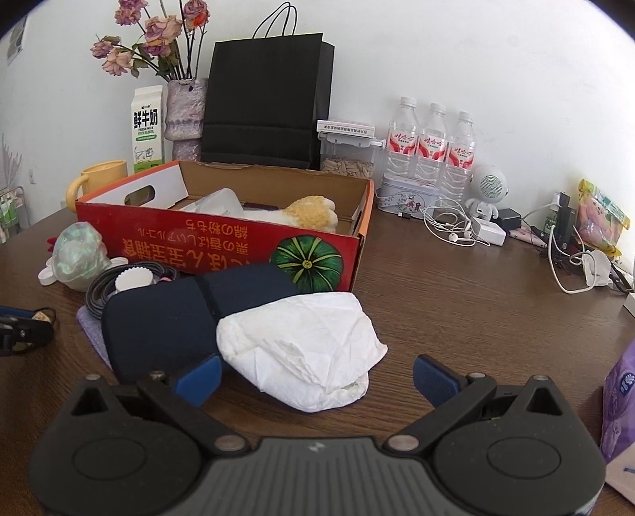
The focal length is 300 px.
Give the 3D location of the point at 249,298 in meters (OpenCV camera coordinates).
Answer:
(-0.047, 0.008, 0.196)

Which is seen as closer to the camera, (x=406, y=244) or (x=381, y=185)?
(x=406, y=244)

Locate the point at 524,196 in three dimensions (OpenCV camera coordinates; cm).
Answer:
(46.8, -20.6, 53.2)

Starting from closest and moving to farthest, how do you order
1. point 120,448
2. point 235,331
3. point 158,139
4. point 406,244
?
point 120,448
point 235,331
point 406,244
point 158,139

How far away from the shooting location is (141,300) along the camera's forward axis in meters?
0.160

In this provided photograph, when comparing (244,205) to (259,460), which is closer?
(259,460)

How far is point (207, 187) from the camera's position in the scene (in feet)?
1.485

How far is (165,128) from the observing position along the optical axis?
0.547 m

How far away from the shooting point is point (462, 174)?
51.5 cm

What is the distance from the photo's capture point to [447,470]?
0.045 m

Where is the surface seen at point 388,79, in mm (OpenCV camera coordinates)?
(147, -435, 496)

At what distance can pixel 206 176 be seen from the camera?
0.442 m

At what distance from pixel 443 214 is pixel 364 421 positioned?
18.54 inches

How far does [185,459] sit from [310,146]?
21.69 inches

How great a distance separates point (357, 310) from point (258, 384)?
98 mm

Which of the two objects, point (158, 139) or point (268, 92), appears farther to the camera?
point (158, 139)

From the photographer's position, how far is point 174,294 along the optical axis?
17.3 centimetres

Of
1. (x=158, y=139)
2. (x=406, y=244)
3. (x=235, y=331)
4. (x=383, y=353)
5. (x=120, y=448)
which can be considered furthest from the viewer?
(x=158, y=139)

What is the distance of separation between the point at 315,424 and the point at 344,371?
39mm

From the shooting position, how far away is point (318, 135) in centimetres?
49.6

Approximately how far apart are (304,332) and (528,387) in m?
0.137

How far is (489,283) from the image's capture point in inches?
13.15

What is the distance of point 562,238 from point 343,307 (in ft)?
1.952
